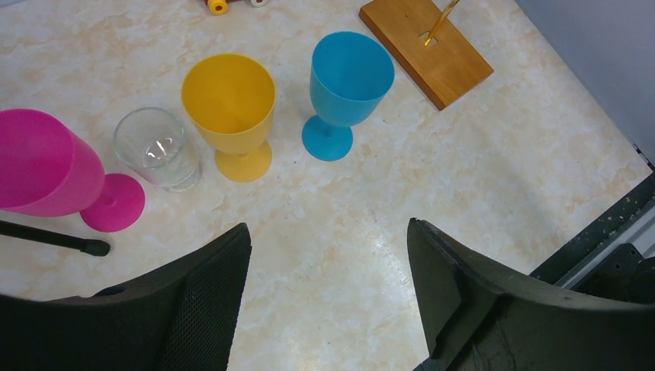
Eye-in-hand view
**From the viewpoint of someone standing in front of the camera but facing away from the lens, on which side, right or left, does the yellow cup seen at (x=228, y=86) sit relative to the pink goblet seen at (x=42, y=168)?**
right

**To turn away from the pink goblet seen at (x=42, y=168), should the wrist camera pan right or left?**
right

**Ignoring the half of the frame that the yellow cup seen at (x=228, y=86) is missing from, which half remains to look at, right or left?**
left

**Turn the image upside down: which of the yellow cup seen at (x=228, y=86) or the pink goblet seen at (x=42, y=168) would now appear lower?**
the yellow cup

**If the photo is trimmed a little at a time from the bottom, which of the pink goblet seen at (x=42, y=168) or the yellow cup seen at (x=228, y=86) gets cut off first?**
the pink goblet

